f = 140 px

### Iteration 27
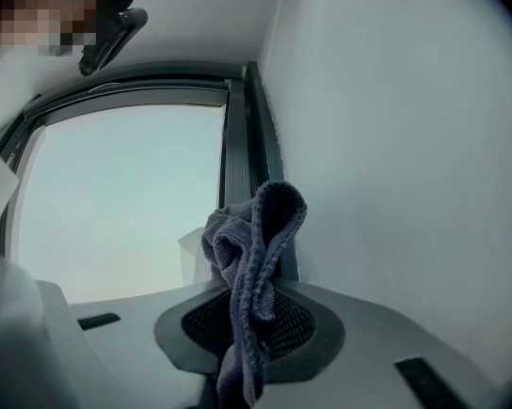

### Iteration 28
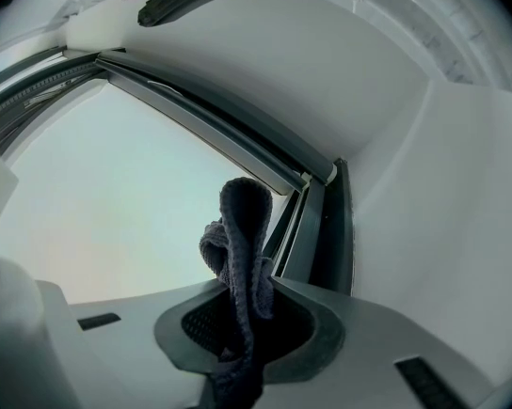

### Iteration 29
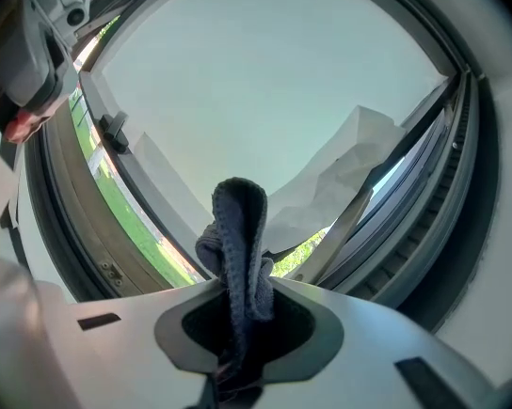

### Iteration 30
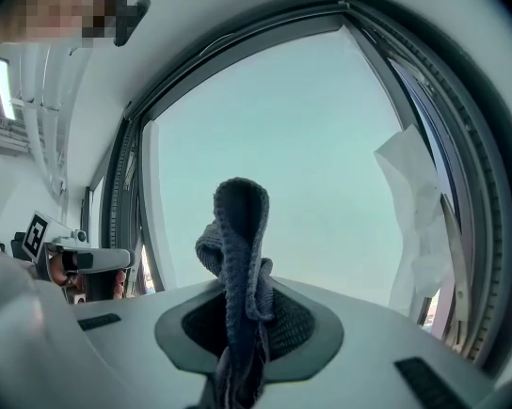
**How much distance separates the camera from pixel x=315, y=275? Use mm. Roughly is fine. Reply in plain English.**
Roughly 256 mm.

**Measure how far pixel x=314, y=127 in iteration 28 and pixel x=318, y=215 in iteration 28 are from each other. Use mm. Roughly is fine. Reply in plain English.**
Roughly 216 mm in a straight line.

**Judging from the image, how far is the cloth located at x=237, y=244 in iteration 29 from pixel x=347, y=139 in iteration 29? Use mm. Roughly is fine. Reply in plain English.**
That's roughly 214 mm.

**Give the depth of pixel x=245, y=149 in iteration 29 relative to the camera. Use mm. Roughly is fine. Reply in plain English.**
It's 223 mm away.

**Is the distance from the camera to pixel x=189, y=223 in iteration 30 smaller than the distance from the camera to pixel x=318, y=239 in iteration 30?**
No.

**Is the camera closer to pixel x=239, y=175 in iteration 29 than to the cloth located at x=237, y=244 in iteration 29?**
No.

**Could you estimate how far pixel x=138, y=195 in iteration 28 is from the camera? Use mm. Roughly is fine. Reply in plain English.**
216 mm from the camera.

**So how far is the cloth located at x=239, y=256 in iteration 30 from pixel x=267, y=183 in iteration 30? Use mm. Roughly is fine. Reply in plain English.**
approx 241 mm

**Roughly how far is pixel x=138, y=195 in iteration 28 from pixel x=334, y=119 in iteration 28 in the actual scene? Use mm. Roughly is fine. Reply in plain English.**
It's about 414 mm.

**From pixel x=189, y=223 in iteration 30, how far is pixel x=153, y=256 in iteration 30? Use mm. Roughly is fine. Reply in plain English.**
Around 184 mm.

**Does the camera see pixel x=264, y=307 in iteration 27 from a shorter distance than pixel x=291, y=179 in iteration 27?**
Yes.

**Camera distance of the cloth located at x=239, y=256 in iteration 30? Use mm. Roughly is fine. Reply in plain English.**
Roughly 73 mm from the viewpoint.

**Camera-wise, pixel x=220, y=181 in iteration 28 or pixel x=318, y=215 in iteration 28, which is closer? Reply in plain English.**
Pixel x=318, y=215 in iteration 28 is closer.

